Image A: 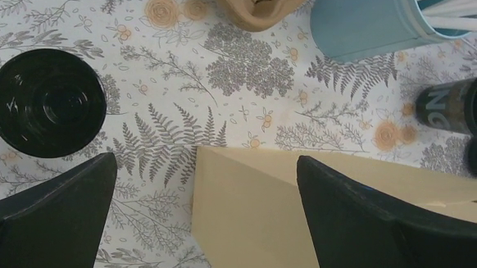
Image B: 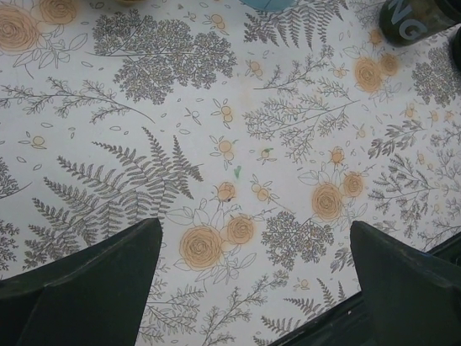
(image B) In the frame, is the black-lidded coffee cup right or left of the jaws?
right
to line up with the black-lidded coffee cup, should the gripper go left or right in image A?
right
